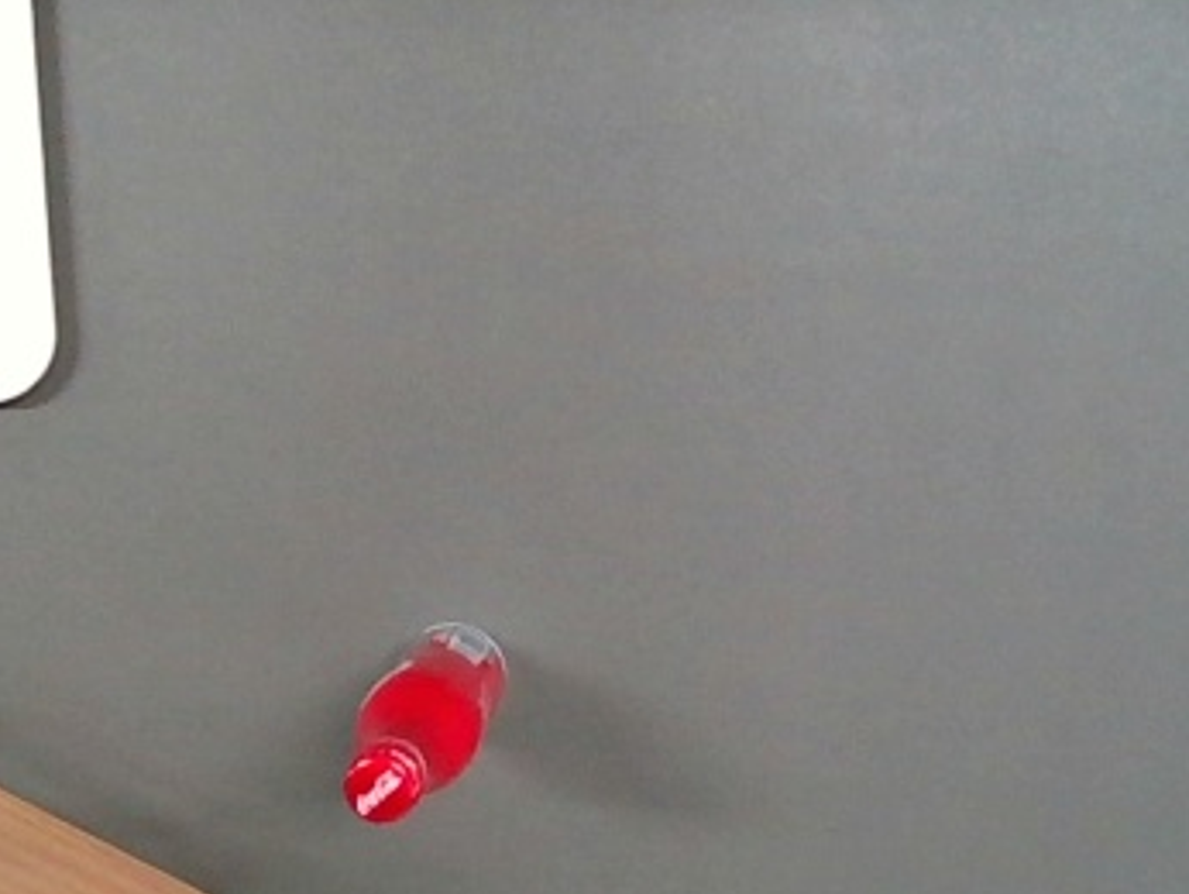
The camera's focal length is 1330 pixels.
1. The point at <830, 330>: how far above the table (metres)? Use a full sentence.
Measured up from the table, the point at <830, 330> is at 0.000 m.
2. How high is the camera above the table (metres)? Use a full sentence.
The lens's height over the table is 0.643 m.
